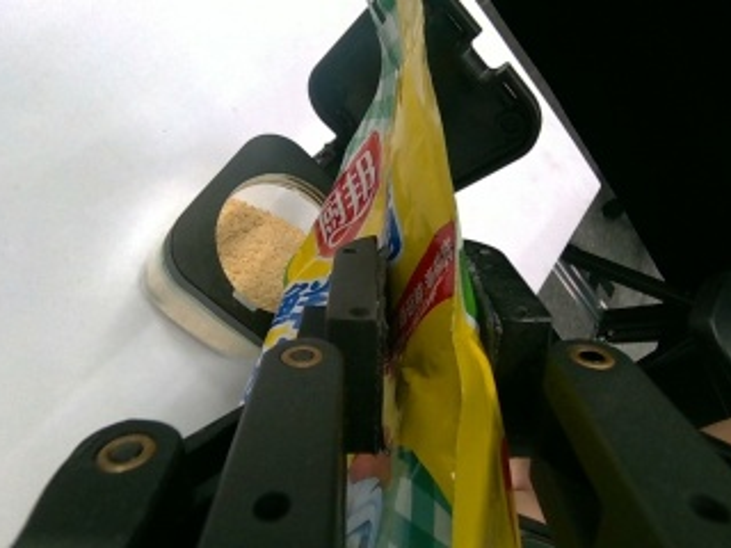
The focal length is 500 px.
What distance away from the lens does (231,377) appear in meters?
0.257

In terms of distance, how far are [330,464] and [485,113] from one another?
14.4 cm

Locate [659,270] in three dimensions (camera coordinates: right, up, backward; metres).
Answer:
(0.831, 0.010, -1.396)

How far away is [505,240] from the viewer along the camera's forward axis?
376 mm

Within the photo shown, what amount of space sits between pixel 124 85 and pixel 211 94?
0.044 meters

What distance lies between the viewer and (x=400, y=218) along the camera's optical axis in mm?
100

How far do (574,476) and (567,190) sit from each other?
39.7 cm

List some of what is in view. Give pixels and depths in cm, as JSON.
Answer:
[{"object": "small container", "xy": [199, 245], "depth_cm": 17.8}]

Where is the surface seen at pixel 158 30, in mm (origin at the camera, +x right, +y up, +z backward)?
(-111, 131, -265)

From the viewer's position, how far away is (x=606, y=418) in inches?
2.42

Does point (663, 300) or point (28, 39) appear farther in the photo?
point (663, 300)

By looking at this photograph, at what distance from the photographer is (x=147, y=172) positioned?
25.1cm

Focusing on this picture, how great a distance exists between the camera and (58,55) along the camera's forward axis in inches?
9.32

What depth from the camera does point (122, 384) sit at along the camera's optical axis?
0.754 ft

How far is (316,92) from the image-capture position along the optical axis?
7.67 inches

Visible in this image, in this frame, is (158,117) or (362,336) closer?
(362,336)

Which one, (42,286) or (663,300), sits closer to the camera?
(42,286)

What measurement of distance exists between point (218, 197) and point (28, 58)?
13.4cm
